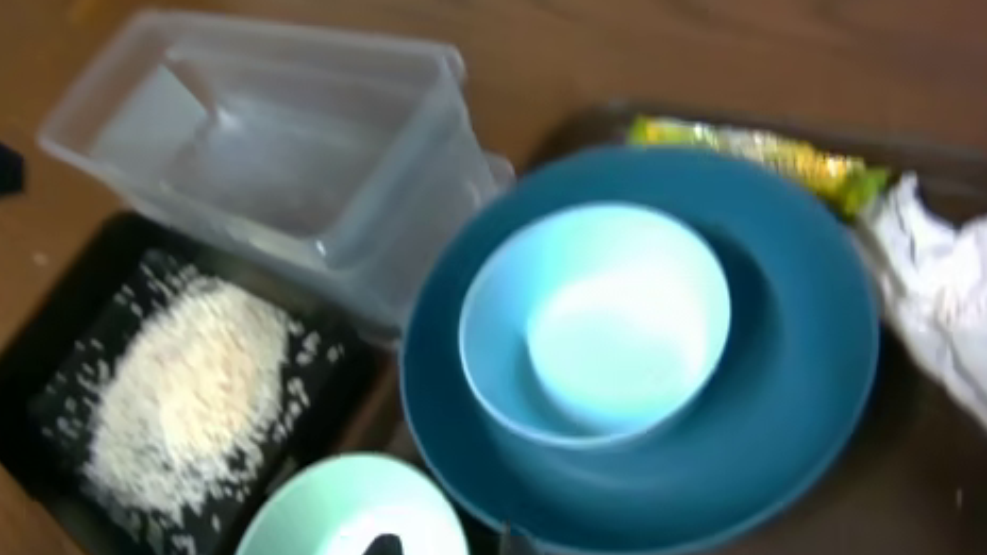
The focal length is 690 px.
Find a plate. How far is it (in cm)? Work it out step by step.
Position in the image: (658, 498)
Edges: (403, 352), (877, 352)
Size in the image = 877 − 403 = 474 px
Real size ≈ 19.8 cm
Depth = focal length × real size / size in the image = 690 × 19.8 / 474 = 28.8 cm
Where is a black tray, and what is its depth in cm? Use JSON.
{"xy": [75, 326], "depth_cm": 52.0}
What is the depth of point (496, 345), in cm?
34.3
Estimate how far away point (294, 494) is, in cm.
33.0
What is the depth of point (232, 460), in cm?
40.8
